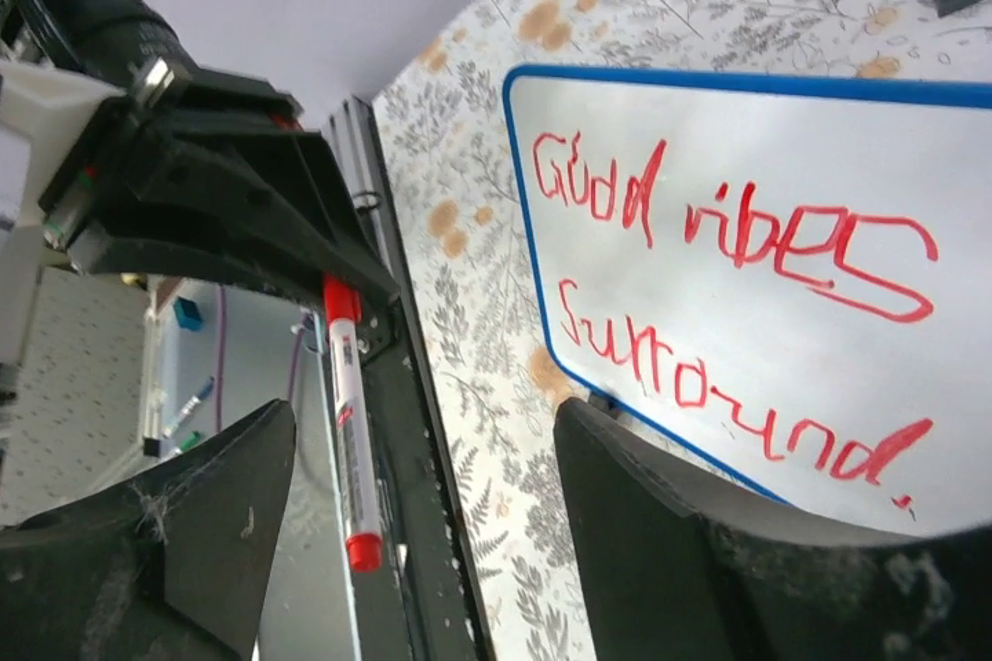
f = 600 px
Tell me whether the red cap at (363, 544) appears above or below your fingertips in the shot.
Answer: below
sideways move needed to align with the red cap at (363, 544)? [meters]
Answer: left by 0.018 m
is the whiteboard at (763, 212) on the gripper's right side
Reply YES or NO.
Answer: YES
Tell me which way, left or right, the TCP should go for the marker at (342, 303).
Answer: left
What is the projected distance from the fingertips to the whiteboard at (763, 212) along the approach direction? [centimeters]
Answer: 10.5 cm
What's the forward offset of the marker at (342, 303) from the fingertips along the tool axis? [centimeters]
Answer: 8.8 cm
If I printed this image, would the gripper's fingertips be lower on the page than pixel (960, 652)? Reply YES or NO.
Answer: NO
